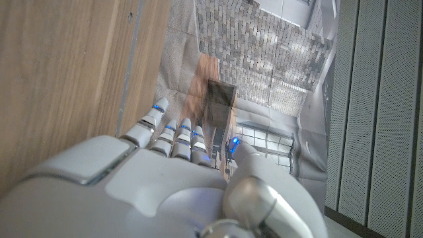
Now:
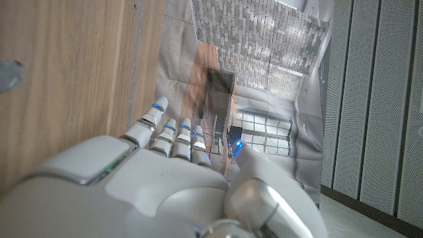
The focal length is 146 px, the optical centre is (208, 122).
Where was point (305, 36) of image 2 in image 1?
[309, 53]
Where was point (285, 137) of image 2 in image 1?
[286, 154]
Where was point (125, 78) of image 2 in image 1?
[114, 86]
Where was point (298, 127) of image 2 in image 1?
[300, 145]
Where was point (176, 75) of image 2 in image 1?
[175, 85]
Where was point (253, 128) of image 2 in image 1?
[253, 143]
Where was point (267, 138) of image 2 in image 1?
[267, 154]
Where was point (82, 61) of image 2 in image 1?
[53, 66]
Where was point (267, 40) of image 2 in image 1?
[269, 55]
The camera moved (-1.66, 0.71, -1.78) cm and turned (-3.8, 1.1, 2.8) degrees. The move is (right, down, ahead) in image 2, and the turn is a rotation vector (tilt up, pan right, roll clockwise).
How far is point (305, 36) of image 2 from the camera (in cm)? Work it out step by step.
Same point in image 1: (309, 53)
Lens distortion: small, but non-square pixels can throw off triangulation
Estimated depth ≈ 71.3 cm
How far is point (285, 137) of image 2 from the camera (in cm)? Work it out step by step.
Same point in image 1: (286, 154)
Lens distortion: small
With the camera's turn undone = (286, 154) rotated by (3.8, -1.1, -2.8) degrees = (283, 140)
Disparity in y = 140 - 137 = 3 px, too small to triangulate
Estimated depth ≈ 68.0 cm
